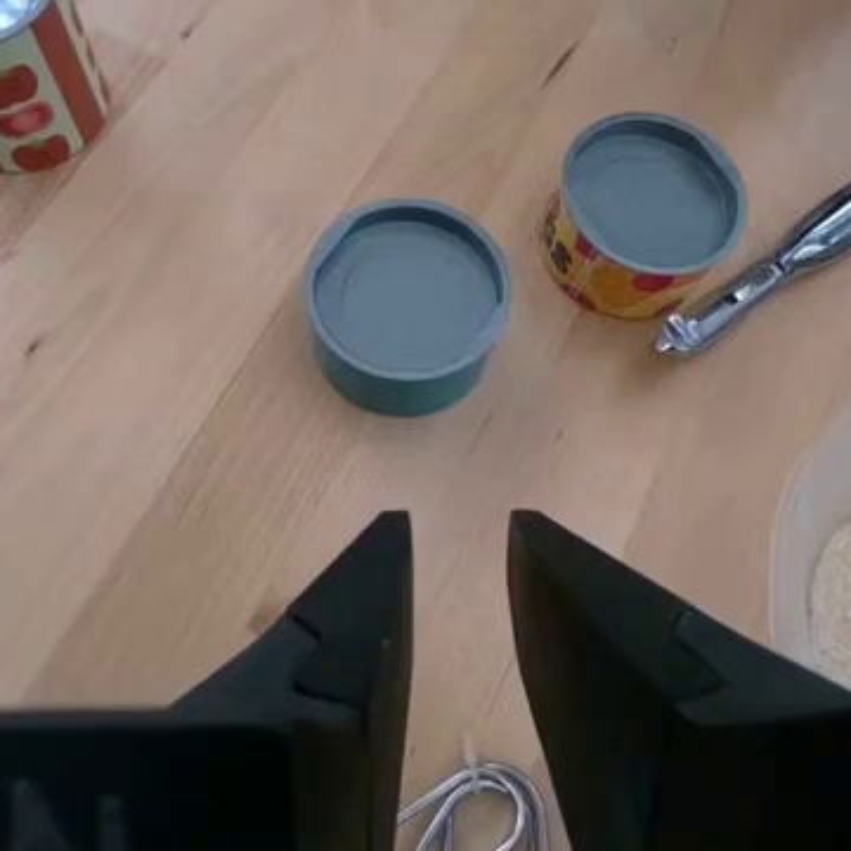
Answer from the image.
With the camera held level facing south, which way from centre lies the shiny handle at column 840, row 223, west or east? West
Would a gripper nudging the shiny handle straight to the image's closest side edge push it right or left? Right
